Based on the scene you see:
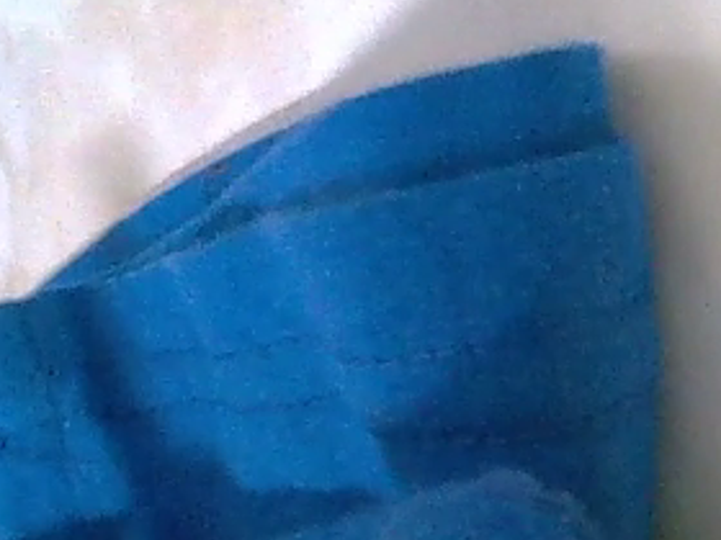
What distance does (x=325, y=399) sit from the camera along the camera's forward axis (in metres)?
0.095

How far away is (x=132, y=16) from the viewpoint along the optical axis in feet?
0.480

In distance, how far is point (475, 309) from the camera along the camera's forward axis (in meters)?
0.077

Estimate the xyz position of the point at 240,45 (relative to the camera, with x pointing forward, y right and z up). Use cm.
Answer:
(12.5, -1.3, 2.6)

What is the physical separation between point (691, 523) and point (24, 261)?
146 millimetres

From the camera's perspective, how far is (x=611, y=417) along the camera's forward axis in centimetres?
7.5

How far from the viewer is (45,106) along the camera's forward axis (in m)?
0.176

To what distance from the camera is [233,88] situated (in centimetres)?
12.7

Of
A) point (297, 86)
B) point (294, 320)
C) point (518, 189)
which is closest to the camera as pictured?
point (518, 189)

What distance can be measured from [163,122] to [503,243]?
7.8 centimetres

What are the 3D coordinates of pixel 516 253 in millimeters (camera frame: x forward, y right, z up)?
(75, 12, 1)

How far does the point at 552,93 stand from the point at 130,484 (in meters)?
0.077

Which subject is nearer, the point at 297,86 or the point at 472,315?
the point at 472,315

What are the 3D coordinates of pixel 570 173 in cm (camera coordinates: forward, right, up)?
(7.4, 1.5, 0.7)

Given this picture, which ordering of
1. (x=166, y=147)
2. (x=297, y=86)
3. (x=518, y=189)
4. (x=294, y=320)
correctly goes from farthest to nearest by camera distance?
(x=166, y=147), (x=297, y=86), (x=294, y=320), (x=518, y=189)

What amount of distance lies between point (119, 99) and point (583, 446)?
9.9 centimetres

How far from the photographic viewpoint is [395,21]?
3.99 inches

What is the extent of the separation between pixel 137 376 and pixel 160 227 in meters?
0.022

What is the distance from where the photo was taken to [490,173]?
0.248 feet

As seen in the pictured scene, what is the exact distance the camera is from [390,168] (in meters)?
0.084

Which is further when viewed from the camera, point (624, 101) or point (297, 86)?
point (297, 86)

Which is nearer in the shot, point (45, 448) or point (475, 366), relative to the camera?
point (475, 366)
